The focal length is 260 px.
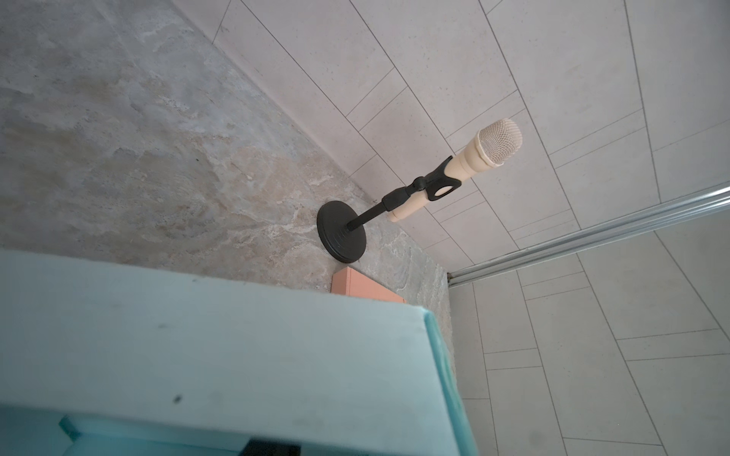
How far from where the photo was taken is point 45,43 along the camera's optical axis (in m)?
0.260

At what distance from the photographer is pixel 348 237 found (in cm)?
47.3

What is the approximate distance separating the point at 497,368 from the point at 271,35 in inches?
31.68

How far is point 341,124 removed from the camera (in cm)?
51.9

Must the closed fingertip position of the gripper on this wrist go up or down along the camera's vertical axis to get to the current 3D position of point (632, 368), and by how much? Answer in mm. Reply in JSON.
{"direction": "down", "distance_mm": 161}

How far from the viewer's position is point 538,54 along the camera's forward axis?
39.3cm

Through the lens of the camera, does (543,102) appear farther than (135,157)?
Yes

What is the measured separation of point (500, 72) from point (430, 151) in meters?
0.163

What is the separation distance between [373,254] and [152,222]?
1.234 ft

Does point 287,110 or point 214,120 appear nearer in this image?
point 214,120

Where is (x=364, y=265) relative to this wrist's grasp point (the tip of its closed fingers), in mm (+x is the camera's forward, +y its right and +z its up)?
(412, 27, 12)

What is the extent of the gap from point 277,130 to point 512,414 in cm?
73.4

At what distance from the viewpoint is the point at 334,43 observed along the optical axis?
42.3 cm

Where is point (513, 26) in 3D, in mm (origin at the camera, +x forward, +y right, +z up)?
(375, 236, 300)

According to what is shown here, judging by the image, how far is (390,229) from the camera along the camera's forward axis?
625mm

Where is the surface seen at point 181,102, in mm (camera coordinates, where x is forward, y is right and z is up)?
(345, -228, 181)

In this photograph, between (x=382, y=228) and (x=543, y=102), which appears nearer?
(x=543, y=102)

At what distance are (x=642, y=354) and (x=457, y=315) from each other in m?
0.366

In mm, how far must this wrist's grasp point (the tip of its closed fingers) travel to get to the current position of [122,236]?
279

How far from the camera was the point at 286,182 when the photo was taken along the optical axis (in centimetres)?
43.1

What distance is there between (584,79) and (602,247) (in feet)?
1.248

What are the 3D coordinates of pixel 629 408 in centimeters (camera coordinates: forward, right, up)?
(45.2, 49.4, -26.8)

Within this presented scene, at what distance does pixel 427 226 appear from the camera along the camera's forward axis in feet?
2.266

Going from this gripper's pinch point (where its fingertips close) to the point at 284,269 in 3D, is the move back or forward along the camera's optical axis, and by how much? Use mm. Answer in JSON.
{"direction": "forward", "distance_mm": 277}

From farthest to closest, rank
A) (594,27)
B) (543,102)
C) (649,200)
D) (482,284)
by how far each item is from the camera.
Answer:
1. (482,284)
2. (649,200)
3. (543,102)
4. (594,27)

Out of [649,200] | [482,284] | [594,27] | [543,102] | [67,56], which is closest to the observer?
[67,56]

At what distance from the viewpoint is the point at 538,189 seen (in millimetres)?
563
